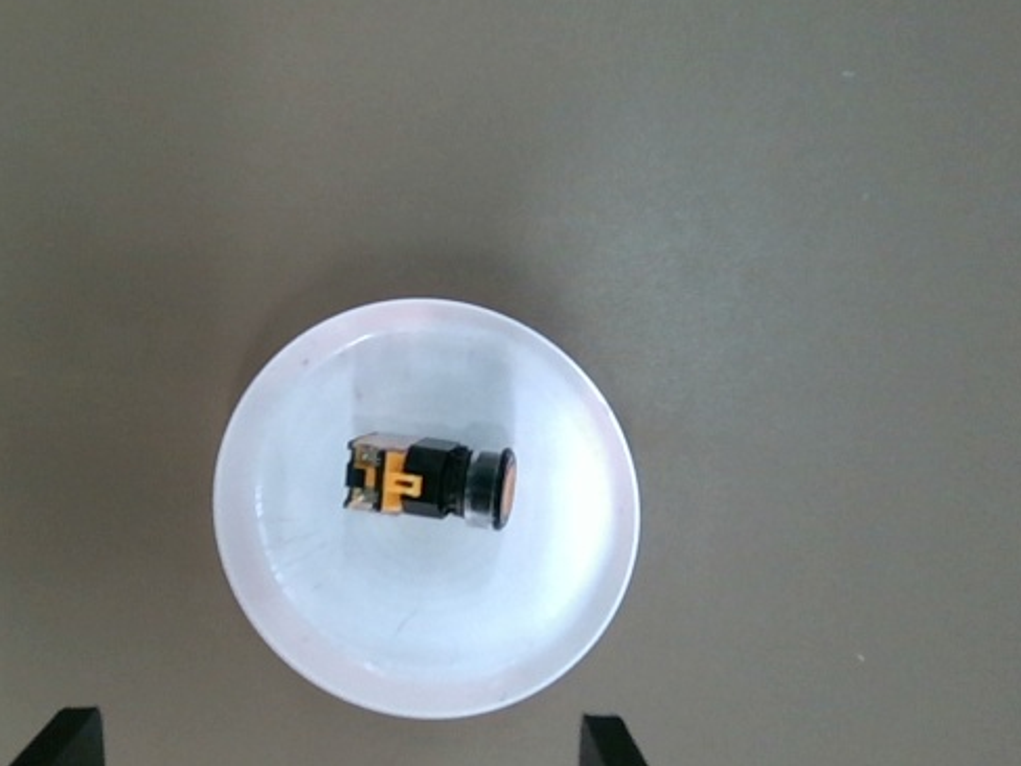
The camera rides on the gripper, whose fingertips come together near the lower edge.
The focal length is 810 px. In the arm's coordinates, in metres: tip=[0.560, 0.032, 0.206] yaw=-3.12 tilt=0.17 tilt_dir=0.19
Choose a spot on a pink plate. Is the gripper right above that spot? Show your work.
Pink plate: pixel (356, 622)
Spot straight below the gripper: (443, 522)
Gap right in the picture ~ -0.044 m
Gap up in the picture ~ -0.056 m
Picture right, in the arm's axes = (cos(yaw), sin(yaw)) = (cos(-3.12), sin(-3.12)) = (-1.000, -0.022)
Picture up, in the arm's axes = (-sin(yaw), cos(yaw)) = (0.022, -1.000)
Move = gap right * picture right + gap up * picture up = -0.044 * (-1.000, -0.022) + (-0.056) * (0.022, -1.000) = (0.043, 0.057) m
Goal = tip + move = (0.560, 0.032) + (0.043, 0.057) = (0.603, 0.089) m
Distance to move = sqrt(0.043**2 + 0.057**2) = 0.071 m
Lined up (within 0.02 m)? 0.071 >= 0.02, so no
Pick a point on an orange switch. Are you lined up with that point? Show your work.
Orange switch: pixel (429, 486)
Spot straight below the gripper: (443, 522)
Gap right in the picture ~ -0.006 m
Gap up in the picture ~ 0.017 m
Picture right, in the arm's axes = (cos(yaw), sin(yaw)) = (cos(-3.12), sin(-3.12)) = (-1.000, -0.022)
Picture up, in the arm's axes = (-sin(yaw), cos(yaw)) = (0.022, -1.000)
Move = gap right * picture right + gap up * picture up = -0.006 * (-1.000, -0.022) + 0.017 * (0.022, -1.000) = (0.006, -0.017) m
Goal = tip + move = (0.560, 0.032) + (0.006, -0.017) = (0.566, 0.015) m
Distance to move = sqrt(0.006**2 + (-0.017)**2) = 0.018 m
Lined up (within 0.02 m)? 0.018 < 0.02, so yes
